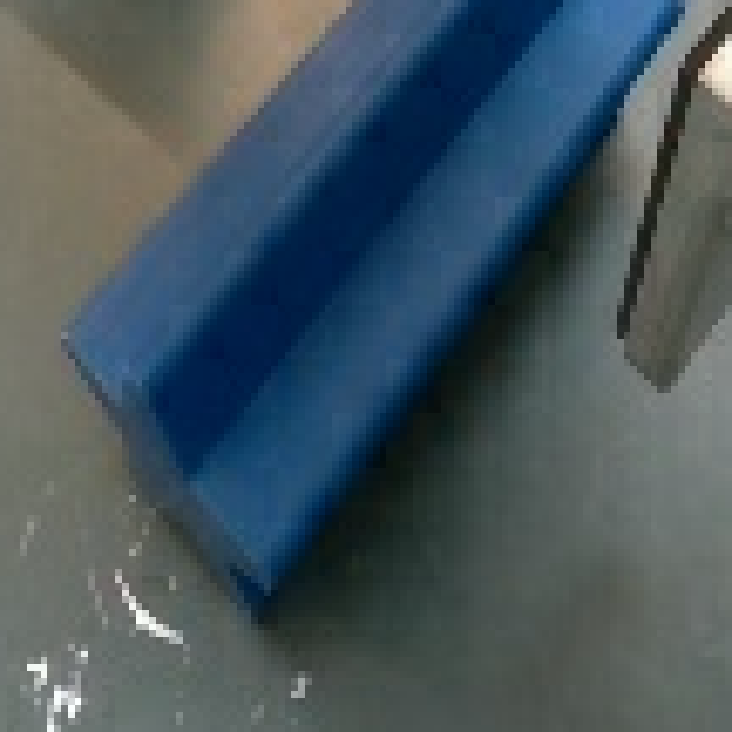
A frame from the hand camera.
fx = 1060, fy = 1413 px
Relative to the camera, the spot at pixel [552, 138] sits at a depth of 6.3 in.
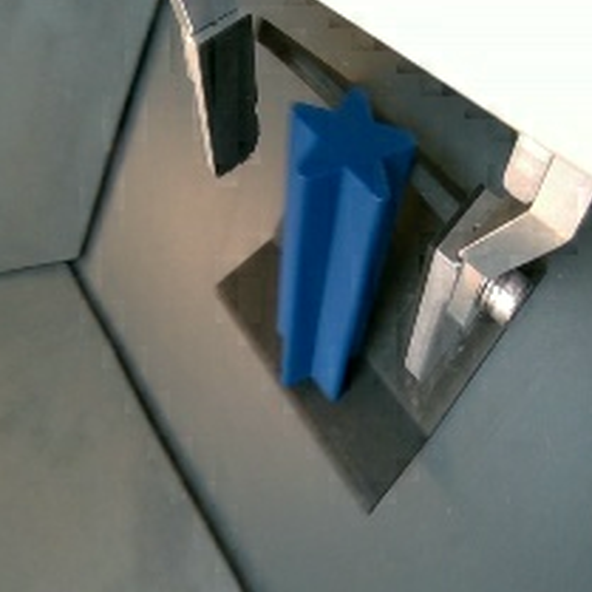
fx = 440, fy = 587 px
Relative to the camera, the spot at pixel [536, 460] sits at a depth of 7.5 in.
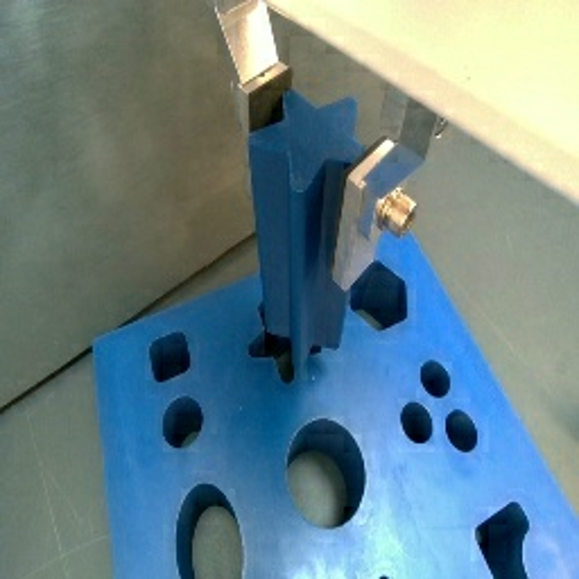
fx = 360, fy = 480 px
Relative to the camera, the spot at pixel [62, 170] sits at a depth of 9.5 in.
